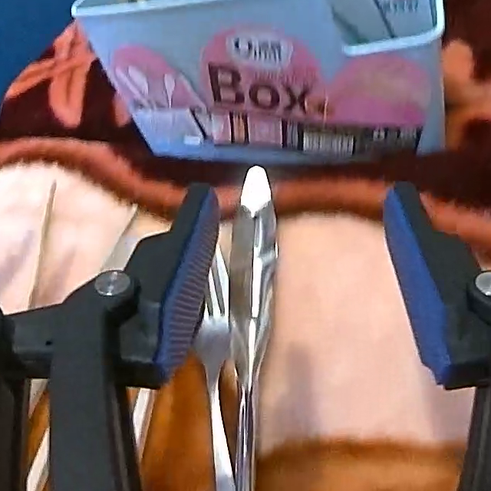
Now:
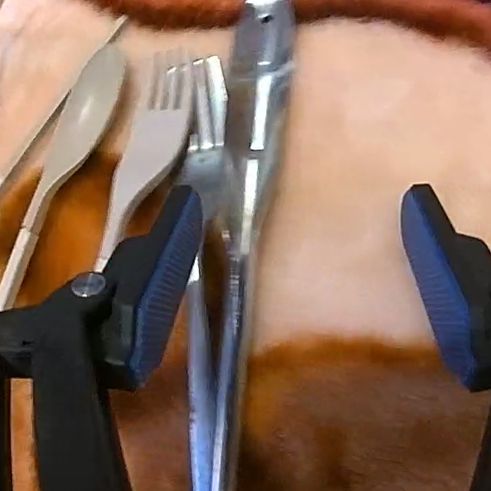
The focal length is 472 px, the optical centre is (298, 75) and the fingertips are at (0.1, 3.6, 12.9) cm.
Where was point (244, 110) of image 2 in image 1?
[243, 284]
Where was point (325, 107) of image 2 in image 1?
[303, 282]
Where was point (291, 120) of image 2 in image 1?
[278, 294]
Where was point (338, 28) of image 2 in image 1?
[310, 221]
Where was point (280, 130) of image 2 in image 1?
[271, 300]
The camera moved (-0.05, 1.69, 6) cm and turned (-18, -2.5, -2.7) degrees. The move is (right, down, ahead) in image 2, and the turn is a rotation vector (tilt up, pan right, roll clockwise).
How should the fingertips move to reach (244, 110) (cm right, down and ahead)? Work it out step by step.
Same point in image 1: (243, 284)
Lens distortion: too large to triangulate
Depth ≈ 15.5 cm
Right of the camera = (x − centre x) × depth ÷ focal length = (244 − 298) × 15.5 ÷ 472 = -1.8 cm
Down from the camera = (y − centre y) × depth ÷ focal length = (110 − 75) × 15.5 ÷ 472 = 1.1 cm
From the fingertips = (right, down, depth) − fingertips = (-1.8, 1.1, 15.5) − (0.1, 3.6, 12.9) = (-1.9, -2.5, 2.6) cm
Between the fingers? no
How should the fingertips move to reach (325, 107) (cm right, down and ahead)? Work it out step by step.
Same point in image 1: (303, 282)
Lens distortion: too large to triangulate
Depth ≈ 15.3 cm
Right of the camera = (x − centre x) × depth ÷ focal length = (325 − 298) × 15.3 ÷ 472 = 0.9 cm
Down from the camera = (y − centre y) × depth ÷ focal length = (107 − 75) × 15.3 ÷ 472 = 1.0 cm
From the fingertips = (right, down, depth) − fingertips = (0.9, 1.0, 15.3) − (0.1, 3.6, 12.9) = (0.8, -2.6, 2.4) cm
Between the fingers? no
